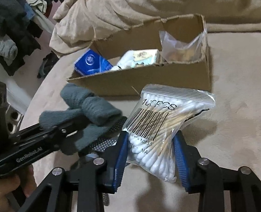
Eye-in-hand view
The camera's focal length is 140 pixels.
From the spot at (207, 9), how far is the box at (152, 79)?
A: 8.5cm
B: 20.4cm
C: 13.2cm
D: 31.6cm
B
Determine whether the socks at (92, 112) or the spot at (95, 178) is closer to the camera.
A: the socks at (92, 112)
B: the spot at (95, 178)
B
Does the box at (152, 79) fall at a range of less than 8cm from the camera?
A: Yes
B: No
B
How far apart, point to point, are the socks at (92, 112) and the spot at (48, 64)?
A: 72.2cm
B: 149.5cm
B
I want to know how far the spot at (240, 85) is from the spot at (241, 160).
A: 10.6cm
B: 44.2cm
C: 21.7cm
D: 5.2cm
A
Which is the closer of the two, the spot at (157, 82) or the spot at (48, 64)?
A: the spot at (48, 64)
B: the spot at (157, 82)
B
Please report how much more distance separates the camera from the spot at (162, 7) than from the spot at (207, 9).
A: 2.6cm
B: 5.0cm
B
